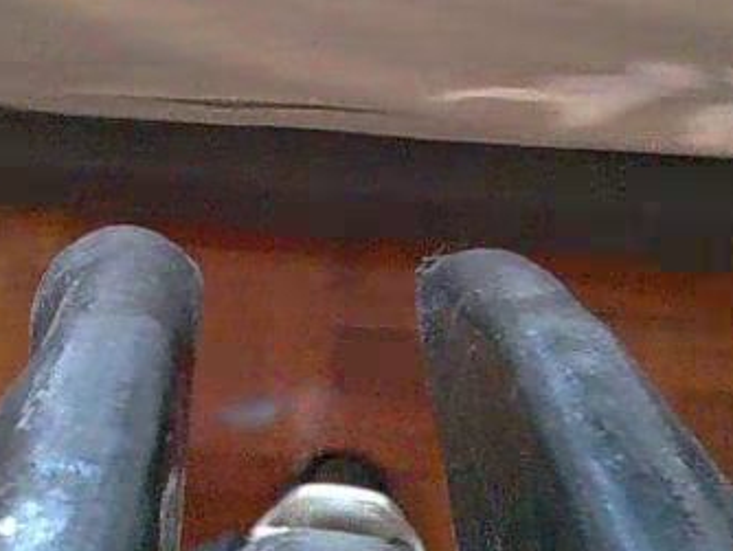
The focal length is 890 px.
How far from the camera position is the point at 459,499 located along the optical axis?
0.318ft

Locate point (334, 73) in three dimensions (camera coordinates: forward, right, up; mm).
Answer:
(374, -14, 87)

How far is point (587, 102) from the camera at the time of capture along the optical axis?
15.83 inches

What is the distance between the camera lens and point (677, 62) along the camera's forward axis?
370 mm

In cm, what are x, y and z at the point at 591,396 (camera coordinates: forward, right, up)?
(6.9, 1.7, -0.9)

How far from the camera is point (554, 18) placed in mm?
341

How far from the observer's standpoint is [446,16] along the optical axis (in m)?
0.34

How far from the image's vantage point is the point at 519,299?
8.3 cm

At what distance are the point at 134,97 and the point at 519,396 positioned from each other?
1.265ft

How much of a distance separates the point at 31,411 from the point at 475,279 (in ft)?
0.15

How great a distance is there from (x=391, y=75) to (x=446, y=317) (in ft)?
0.97

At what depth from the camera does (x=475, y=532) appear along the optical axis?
91 mm

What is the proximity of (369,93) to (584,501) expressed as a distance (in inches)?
13.61

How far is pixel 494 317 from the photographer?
82 millimetres

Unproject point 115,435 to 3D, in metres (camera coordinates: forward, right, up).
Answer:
(0.060, -0.017, -0.011)

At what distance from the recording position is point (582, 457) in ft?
0.21
